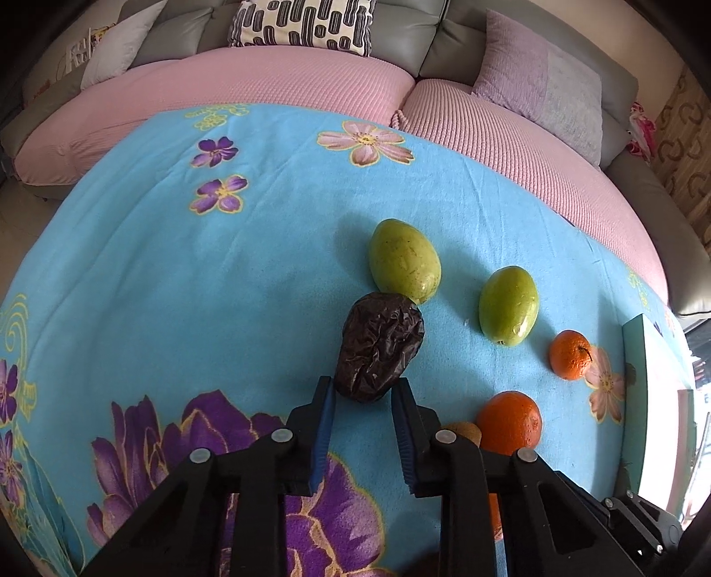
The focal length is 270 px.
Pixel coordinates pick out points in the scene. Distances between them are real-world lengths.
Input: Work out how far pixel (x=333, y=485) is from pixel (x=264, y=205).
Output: 16.7 cm.
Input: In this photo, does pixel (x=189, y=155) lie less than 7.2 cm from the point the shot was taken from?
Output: No.
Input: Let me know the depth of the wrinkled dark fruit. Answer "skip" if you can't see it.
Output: 11.6 cm.
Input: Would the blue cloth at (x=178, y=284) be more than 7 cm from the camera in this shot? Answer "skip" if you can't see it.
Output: Yes.
